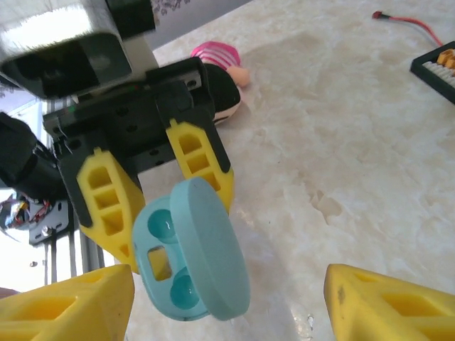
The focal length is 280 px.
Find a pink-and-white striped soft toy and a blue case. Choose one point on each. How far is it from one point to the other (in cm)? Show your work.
Pink-and-white striped soft toy: pixel (220, 57), depth ≈ 45.1 cm
Blue case: pixel (185, 224), depth ≈ 10.0 cm
Offset across the image ≈ 20.6 cm
Depth offset = 45.1 − 10.0 = 35.1 cm
Total distance = √(offset across the image² + depth offset²) = √(20.6² + 35.1²) = 40.7 cm
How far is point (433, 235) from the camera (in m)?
0.29
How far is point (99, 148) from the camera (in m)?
0.14
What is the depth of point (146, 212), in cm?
13.2
